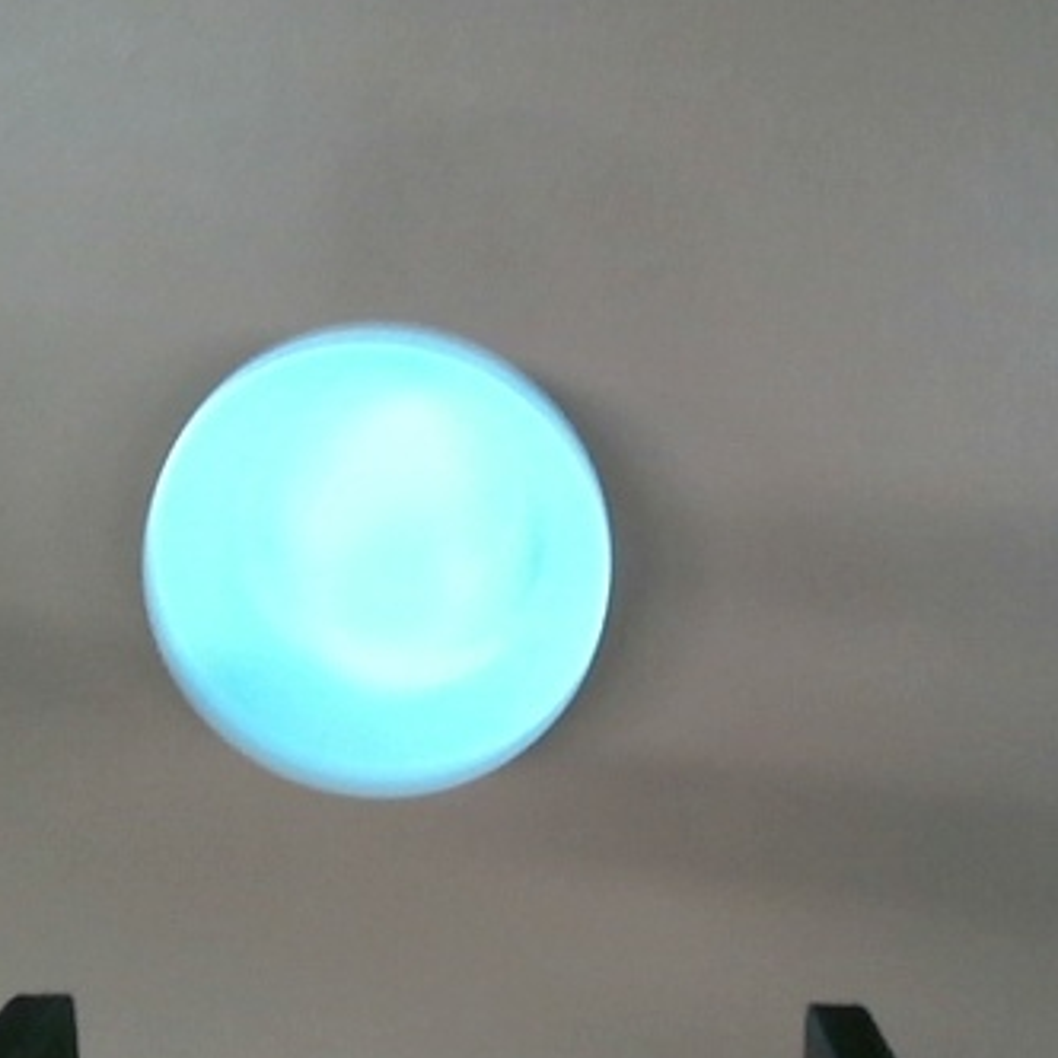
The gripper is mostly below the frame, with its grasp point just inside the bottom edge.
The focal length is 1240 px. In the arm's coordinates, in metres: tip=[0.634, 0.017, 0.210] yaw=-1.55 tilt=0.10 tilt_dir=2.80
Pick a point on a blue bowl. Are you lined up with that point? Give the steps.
Blue bowl: pixel (377, 562)
Going straight down, the gripper lands at: (509, 668)
Gap right in the picture ≈ -0.036 m
Gap up in the picture ≈ 0.028 m
Picture right, in the arm's axes = (cos(yaw), sin(yaw)) = (cos(-1.55), sin(-1.55)) = (0.021, -1.000)
Picture up, in the arm's axes = (-sin(yaw), cos(yaw)) = (1.000, 0.021)
Move = gap right × picture right + gap up × picture up = -0.036 × (0.021, -1.000) + 0.028 × (1.000, 0.021) = (0.027, 0.037) m
New position = tip + move = (0.634, 0.017) + (0.027, 0.037) = (0.661, 0.054) m
Distance to move = √(0.027² + 0.037²) = 0.046 m
Lined up (within 0.02 m)? 0.046 ≥ 0.02, so no
